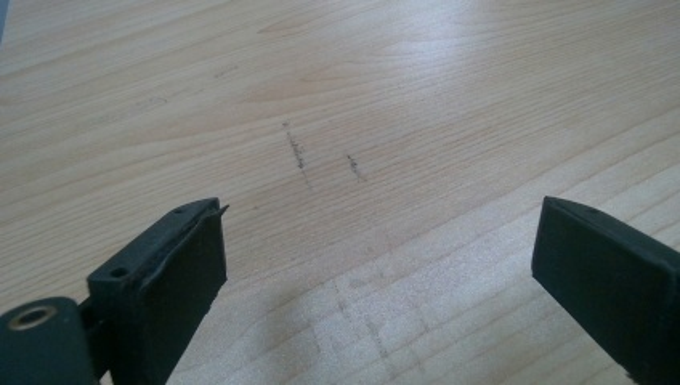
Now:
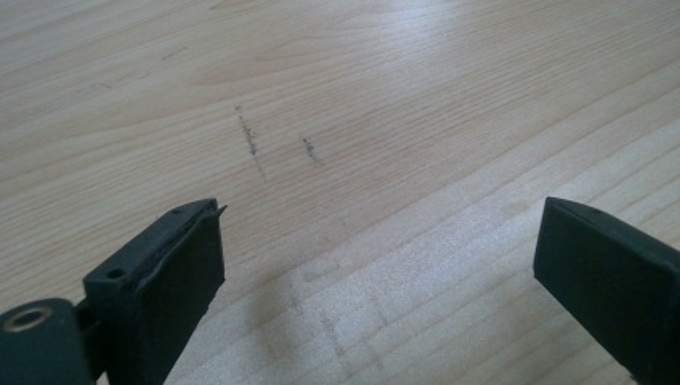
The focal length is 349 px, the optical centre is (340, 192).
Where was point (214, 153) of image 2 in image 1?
[264, 165]
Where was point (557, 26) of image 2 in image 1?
[587, 59]
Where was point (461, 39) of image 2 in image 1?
[494, 68]
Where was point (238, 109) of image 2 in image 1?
[285, 126]
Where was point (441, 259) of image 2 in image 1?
[479, 272]
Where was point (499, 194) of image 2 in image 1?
[533, 215]
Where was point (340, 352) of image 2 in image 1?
[384, 354]
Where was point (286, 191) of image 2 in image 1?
[332, 203]
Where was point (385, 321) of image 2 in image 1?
[426, 328]
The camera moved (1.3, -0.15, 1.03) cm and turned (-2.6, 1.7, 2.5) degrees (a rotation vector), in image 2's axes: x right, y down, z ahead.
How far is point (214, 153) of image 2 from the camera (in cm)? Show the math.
In image 1: (264, 165)
Lens distortion: small
With the camera's turn undone = (264, 165) rotated by (2.6, -1.7, -2.5) degrees = (251, 152)
Shift in x = 251 - 214 = 37 px
Pixels from centre = 251 - 340 = -89 px
Depth = (focal length × move right - pixels from centre × move ahead) / shift = (349 × 1.3 - (-89) × 1.03) / 37 = (453.7 - (-91.67)) / 37 = 545.37 / 37 = 14.7 cm
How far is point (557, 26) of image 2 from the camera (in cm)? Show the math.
In image 1: (587, 59)
Lens distortion: small
With the camera's turn undone = (587, 59) rotated by (2.6, -1.7, -2.5) degrees = (570, 33)
Shift in x = 570 - 557 = 13 px
Pixels from centre = 570 - 340 = 230 px
Depth = (focal length × move right - pixels from centre × move ahead) / shift = (349 × 1.3 - 230 × 1.03) / 13 = (453.7 - 236.9) / 13 = 216.8 / 13 = 16.7 cm
